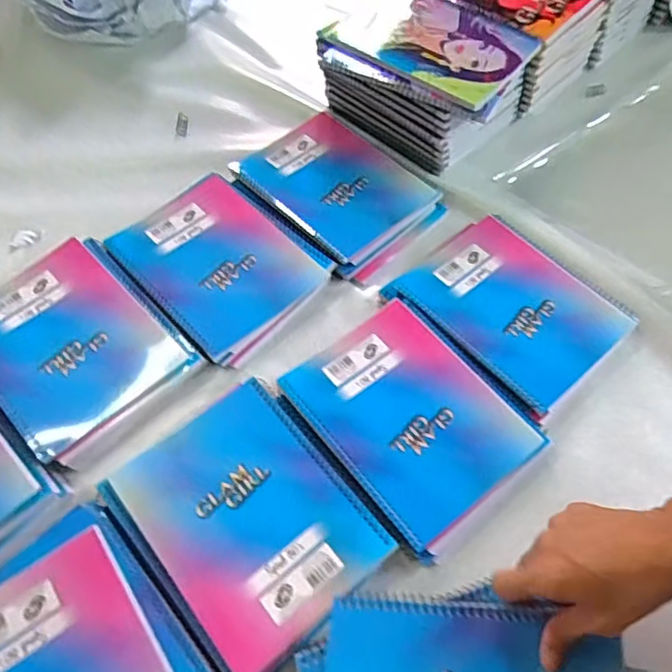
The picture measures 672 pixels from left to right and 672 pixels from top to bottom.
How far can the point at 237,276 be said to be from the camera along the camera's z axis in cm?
59.4

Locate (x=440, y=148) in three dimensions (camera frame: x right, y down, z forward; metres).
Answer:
(0.123, -0.219, 0.658)

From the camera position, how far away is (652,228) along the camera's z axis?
64.2cm

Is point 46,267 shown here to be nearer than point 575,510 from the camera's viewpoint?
No

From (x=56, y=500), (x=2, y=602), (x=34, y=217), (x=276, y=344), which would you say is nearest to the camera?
(x=2, y=602)

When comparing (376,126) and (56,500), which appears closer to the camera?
(56,500)

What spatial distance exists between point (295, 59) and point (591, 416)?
2.184ft

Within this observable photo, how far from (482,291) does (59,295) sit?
42.4cm

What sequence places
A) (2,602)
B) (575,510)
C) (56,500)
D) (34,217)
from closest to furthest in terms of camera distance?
(575,510) < (2,602) < (56,500) < (34,217)

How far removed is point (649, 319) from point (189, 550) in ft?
1.584

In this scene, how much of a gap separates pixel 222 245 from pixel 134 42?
444 mm

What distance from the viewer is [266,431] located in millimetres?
497

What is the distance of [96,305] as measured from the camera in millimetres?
575

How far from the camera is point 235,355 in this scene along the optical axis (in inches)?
21.94

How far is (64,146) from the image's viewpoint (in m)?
0.726

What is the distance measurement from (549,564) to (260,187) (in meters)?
0.497

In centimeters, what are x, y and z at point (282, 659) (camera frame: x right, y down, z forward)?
(-3.8, 23.7, 41.0)

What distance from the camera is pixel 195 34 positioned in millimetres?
868

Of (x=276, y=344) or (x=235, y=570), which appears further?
(x=276, y=344)

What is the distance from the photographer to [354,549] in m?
0.438

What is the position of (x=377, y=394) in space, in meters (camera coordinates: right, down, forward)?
(0.039, 0.054, 0.511)

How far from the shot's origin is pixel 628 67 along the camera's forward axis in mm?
804

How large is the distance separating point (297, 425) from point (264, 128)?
0.423 meters
